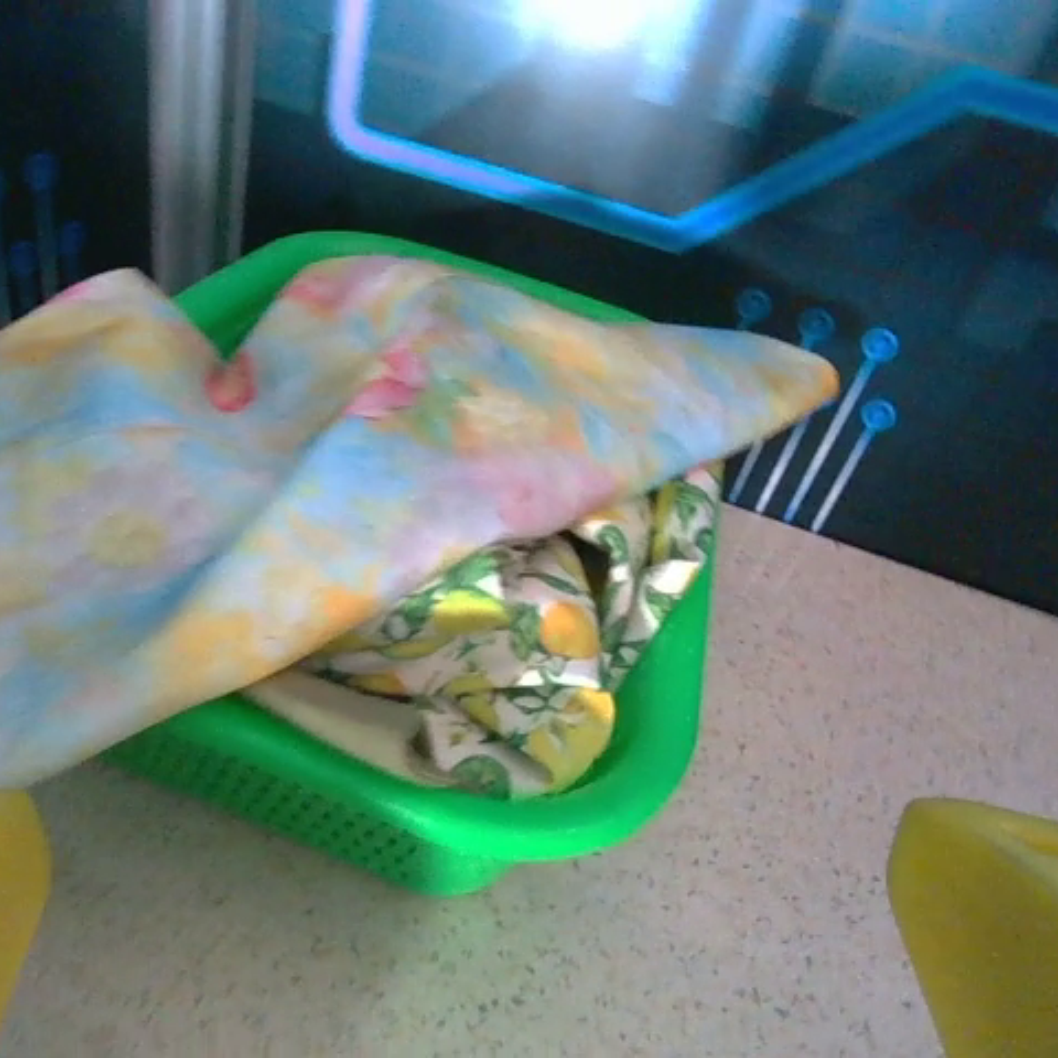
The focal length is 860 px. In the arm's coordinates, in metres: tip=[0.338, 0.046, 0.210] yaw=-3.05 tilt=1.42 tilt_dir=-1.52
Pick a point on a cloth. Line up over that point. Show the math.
Cloth: at (166, 527)
Where the gripper would land: below the picture
Error right in the picture ≈ -0.071 m
Error up in the picture ≈ 0.149 m
Picture right, in the arm's axes = (cos(yaw), sin(yaw)) = (cos(-3.05), sin(-3.05)) = (-0.996, -0.091)
Picture up, in the arm's axes = (-sin(yaw), cos(yaw)) = (0.091, -0.996)
Move = error right * picture right + error up * picture up = -0.071 * (-0.996, -0.091) + 0.149 * (0.091, -0.996) = (0.084, -0.142) m
Goal = tip + move = (0.338, 0.046) + (0.084, -0.142) = (0.422, -0.096) m
Distance to move = sqrt(0.084^2 + (-0.142)^2) = 0.165 m
Lined up before the move (within 0.02 m)? 0.165 >= 0.02, so no
